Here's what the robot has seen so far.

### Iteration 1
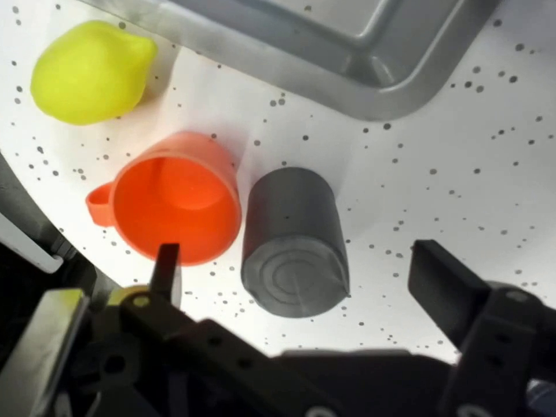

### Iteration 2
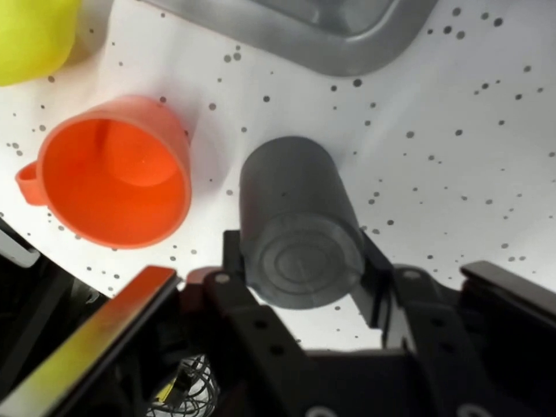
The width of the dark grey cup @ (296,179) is 3.9 centimetres.
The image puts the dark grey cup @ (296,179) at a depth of 15.5 centimetres.
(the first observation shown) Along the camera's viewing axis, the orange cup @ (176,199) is 22.1 centimetres out.
